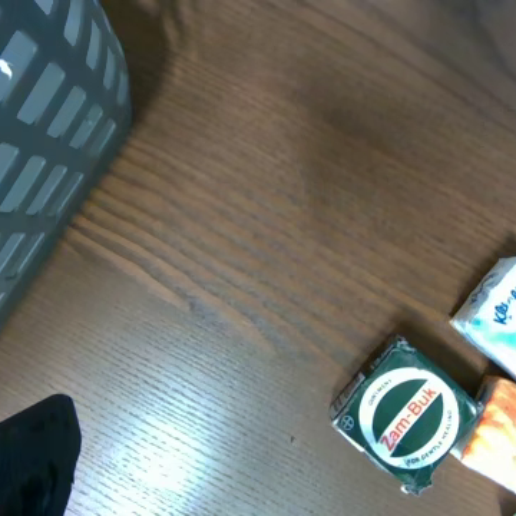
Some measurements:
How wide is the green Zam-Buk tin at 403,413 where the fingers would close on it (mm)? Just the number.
65
